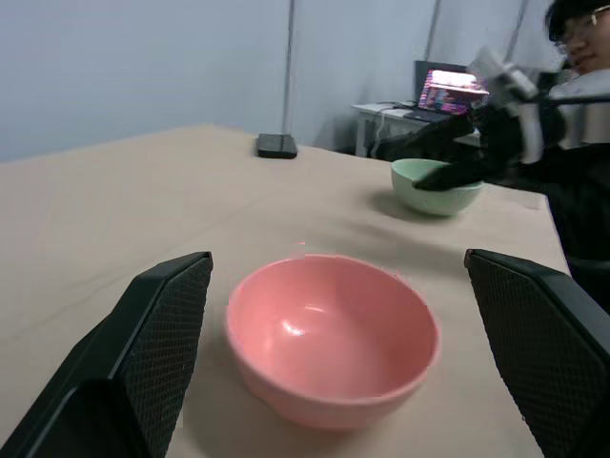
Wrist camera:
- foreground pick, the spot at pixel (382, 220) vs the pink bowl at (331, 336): the pink bowl at (331, 336)
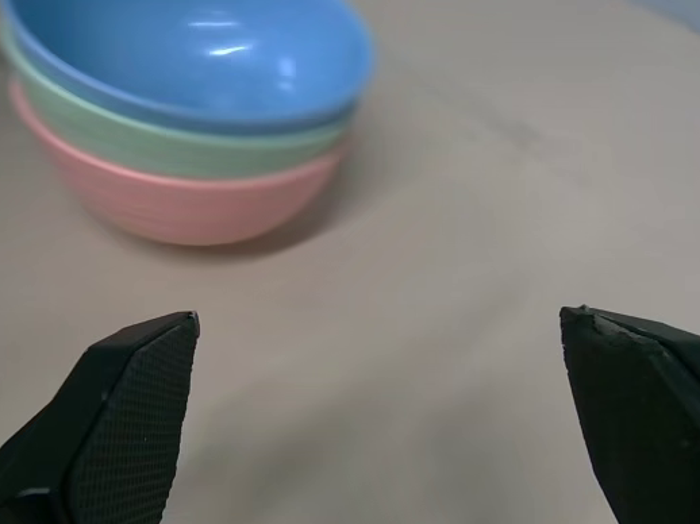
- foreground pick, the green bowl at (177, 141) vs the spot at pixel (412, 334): the green bowl at (177, 141)
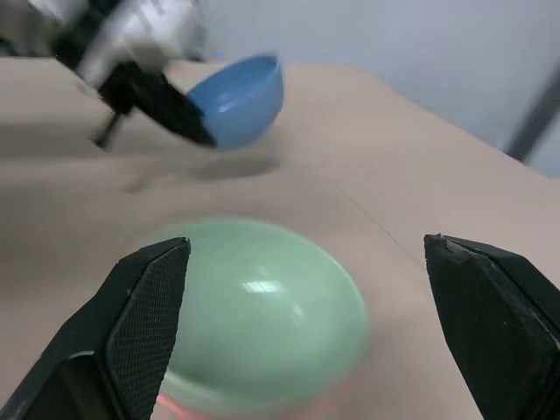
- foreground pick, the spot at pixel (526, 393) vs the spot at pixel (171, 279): the spot at pixel (526, 393)
